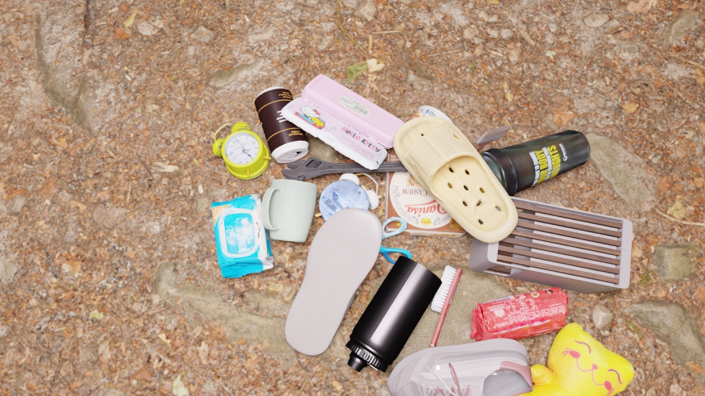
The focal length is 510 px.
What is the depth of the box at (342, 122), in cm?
92.2
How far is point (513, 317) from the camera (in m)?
0.81
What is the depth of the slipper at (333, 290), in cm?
87.4
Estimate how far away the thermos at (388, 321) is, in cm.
84.6
